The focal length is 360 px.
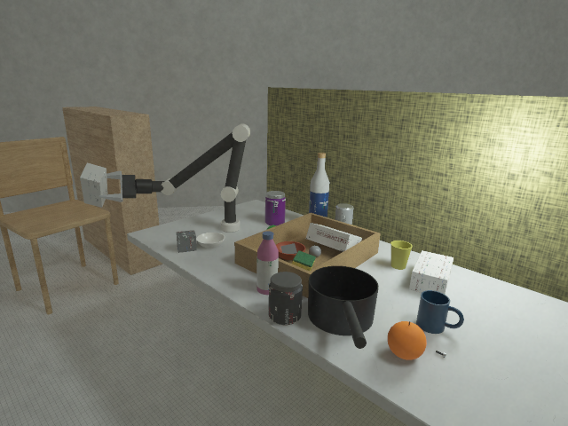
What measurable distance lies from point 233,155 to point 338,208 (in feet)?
1.421

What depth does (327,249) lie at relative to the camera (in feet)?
4.216

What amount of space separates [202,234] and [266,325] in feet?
1.761

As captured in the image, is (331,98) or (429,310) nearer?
(429,310)

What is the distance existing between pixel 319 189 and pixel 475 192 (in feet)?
1.781

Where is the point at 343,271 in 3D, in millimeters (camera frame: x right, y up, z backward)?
(160, -156, -974)

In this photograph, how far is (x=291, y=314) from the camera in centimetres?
86.6

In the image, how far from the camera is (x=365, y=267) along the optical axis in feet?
3.846

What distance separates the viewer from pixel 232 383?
1510 mm

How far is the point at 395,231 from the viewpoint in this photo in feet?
4.675

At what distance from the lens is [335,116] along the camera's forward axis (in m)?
1.500

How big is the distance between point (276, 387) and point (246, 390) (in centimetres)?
12.4

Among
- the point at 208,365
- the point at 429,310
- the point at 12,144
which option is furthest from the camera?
the point at 12,144

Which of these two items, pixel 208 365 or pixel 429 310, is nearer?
pixel 429 310

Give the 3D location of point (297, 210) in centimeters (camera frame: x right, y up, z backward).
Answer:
(6.7, 1.1, -176.9)

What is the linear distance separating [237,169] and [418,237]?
0.722 m

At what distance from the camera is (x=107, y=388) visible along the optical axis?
147.1 centimetres

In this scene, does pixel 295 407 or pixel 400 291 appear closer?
pixel 400 291

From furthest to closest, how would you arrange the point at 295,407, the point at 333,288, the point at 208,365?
the point at 208,365
the point at 295,407
the point at 333,288

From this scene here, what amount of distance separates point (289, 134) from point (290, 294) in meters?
1.012

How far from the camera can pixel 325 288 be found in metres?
0.984

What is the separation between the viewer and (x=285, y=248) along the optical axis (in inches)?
47.46

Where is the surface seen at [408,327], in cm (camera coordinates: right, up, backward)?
(26.2, -24.1, -76.4)
